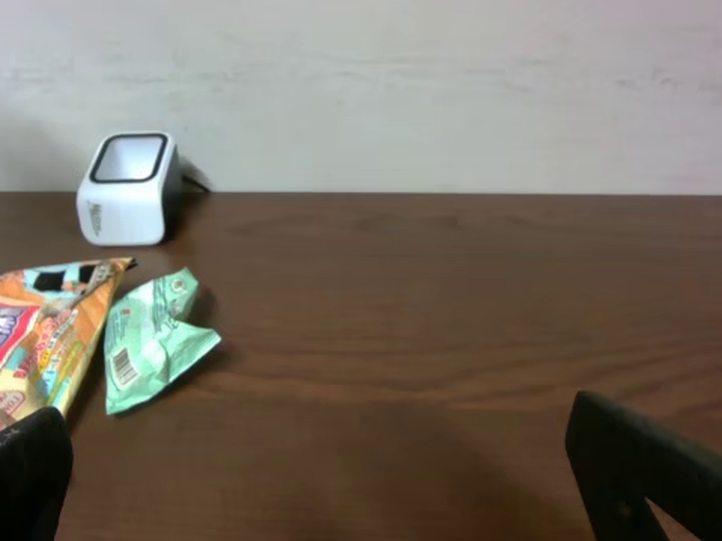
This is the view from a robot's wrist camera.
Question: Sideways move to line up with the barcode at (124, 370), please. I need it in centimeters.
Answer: 12 centimeters to the left, roughly.

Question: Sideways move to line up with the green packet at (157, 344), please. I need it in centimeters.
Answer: 10 centimeters to the left, roughly.

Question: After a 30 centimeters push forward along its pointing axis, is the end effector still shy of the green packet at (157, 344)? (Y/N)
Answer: N

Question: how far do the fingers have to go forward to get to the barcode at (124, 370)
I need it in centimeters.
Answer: Estimated 18 centimeters.

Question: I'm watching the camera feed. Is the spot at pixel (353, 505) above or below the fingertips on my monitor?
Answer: In the image, the spot at pixel (353, 505) is below the fingertips.

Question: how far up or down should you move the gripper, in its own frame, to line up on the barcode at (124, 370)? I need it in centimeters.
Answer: The gripper should go 12 centimeters down.

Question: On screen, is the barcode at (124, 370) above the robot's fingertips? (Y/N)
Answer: Y.

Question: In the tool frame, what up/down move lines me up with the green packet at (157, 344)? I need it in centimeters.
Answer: It's 10 centimeters down.

